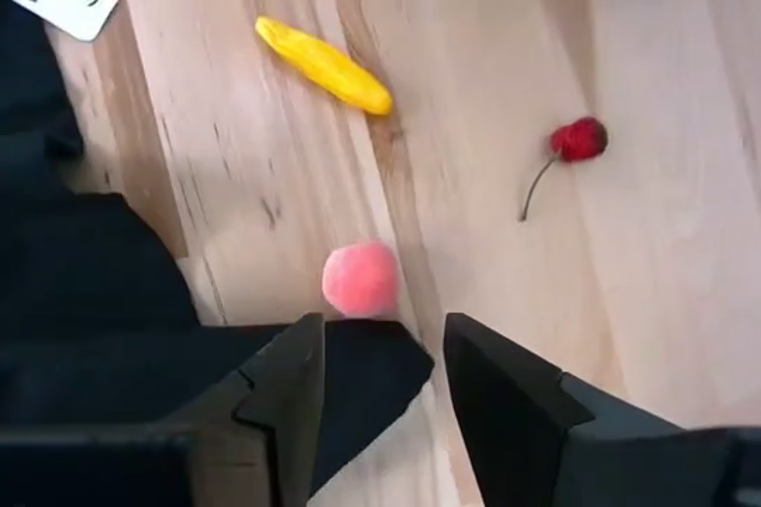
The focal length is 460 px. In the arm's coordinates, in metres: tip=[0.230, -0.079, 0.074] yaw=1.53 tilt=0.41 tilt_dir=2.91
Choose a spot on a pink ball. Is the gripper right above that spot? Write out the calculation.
Pink ball: pixel (362, 266)
Where the gripper would land: (362, 314)
Gap right in the picture ≈ 0.000 m
Gap up in the picture ≈ 0.019 m
Picture right, in the arm's axes = (cos(yaw), sin(yaw)) = (cos(1.53), sin(1.53)) = (0.041, 0.999)
Picture up, in the arm's axes = (-sin(yaw), cos(yaw)) = (-0.999, 0.041)
Move = gap right × picture right + gap up × picture up = 0.000 × (0.041, 0.999) + 0.019 × (-0.999, 0.041) = (-0.019, 0.001) m
Target = tip + move = (0.230, -0.079) + (-0.019, 0.001) = (0.211, -0.078) m
Length of the move = √((-0.019)² + 0.001²) = 0.019 m
Lined up (within 0.02 m)? 0.019 < 0.02, so yes
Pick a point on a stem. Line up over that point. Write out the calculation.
Stem: pixel (522, 218)
Where the gripper would land: (362, 314)
Gap right in the picture ≈ 0.076 m
Gap up in the picture ≈ 0.041 m
Picture right, in the arm's axes = (cos(yaw), sin(yaw)) = (cos(1.53), sin(1.53)) = (0.041, 0.999)
Picture up, in the arm's axes = (-sin(yaw), cos(yaw)) = (-0.999, 0.041)
Move = gap right × picture right + gap up × picture up = 0.076 × (0.041, 0.999) + 0.041 × (-0.999, 0.041) = (-0.038, 0.078) m
Target = tip + move = (0.230, -0.079) + (-0.038, 0.078) = (0.192, -0.001) m
Length of the move = √((-0.038)² + 0.078²) = 0.087 m
Already lined up (within 0.02 m)? 0.087 ≥ 0.02, so no
